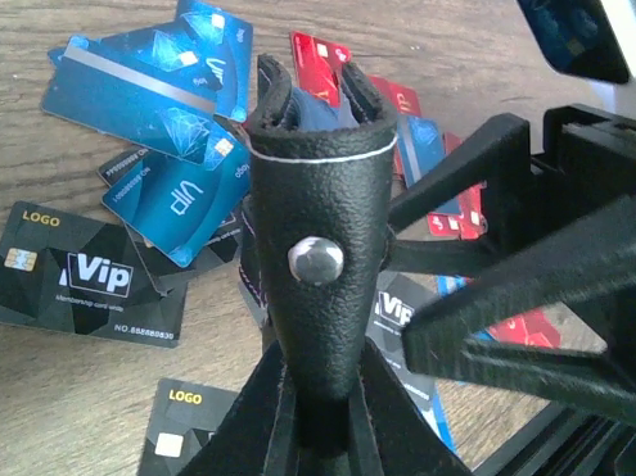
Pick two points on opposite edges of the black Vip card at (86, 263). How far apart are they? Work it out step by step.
Actual span ≈ 5.2 cm
Opposite edges: (75, 332), (93, 221)
Apparent span = √((93 − 75)² + (332 − 221)²) = 112 px
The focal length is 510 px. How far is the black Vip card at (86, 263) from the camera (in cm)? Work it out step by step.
Depth = focal length × actual span / apparent span = 510 × 5.2 / 112 = 23.7 cm
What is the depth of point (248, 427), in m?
0.061
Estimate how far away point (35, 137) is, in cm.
24.1
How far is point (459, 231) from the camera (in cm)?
38.8
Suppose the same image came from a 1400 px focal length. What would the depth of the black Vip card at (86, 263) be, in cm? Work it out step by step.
Depth = focal length × actual span / apparent span = 1400 × 5.2 / 112 = 65.0 cm
